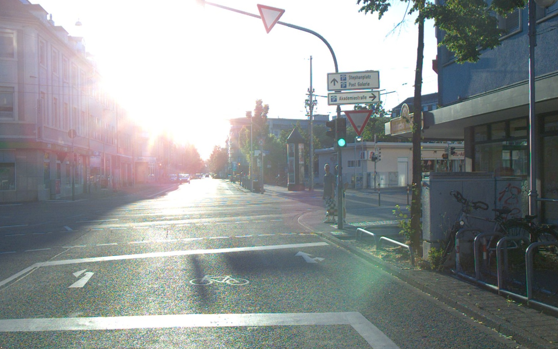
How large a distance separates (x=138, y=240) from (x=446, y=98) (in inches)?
465

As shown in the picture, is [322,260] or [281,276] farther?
[322,260]

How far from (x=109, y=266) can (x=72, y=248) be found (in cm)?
272

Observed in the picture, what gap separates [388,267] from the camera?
30.1 feet

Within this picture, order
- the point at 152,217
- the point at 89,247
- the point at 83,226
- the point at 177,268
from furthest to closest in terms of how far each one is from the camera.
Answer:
1. the point at 152,217
2. the point at 83,226
3. the point at 89,247
4. the point at 177,268

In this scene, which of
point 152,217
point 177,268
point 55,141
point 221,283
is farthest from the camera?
point 55,141

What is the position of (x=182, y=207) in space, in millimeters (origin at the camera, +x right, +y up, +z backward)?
(-4544, -1467, -25392)

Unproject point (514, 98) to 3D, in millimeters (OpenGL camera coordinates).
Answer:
(5169, 1585, -11904)

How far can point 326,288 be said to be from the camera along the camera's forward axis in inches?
296

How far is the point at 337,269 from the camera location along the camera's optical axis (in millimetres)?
9235

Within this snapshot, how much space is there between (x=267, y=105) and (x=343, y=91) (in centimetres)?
3790

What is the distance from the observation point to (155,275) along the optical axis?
27.5 feet

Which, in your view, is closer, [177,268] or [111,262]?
[177,268]

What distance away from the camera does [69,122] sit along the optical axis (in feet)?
141

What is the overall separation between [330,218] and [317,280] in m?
9.85

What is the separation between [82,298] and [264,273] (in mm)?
2929

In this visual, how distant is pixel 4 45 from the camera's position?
33.9 metres

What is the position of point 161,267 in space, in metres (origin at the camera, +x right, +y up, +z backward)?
(-1.98, -1.49, -9.08)

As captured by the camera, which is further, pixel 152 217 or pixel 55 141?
pixel 55 141

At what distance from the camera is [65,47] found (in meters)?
41.0

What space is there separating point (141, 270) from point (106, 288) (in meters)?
1.54

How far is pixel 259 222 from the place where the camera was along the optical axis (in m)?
18.0

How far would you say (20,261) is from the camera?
980 centimetres
